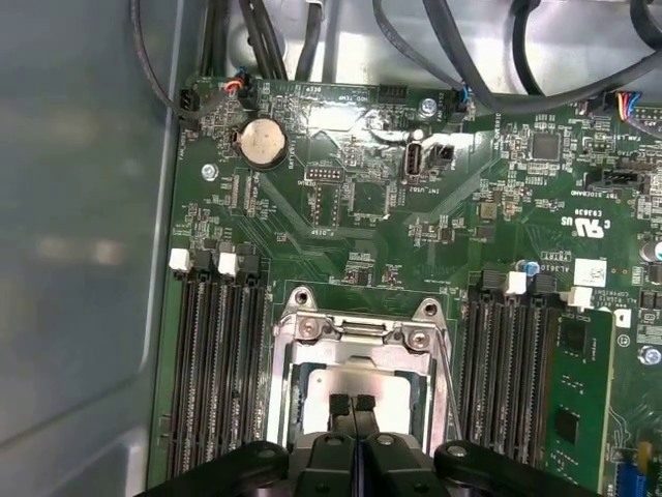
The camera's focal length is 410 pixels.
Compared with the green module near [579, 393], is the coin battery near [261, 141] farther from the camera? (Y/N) Y
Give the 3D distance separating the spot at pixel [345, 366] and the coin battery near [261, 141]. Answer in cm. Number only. 10
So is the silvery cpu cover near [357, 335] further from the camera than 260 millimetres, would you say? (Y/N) N
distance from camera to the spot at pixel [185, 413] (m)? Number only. 0.18
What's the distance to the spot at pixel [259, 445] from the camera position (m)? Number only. 0.11
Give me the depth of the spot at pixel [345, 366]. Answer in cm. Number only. 17
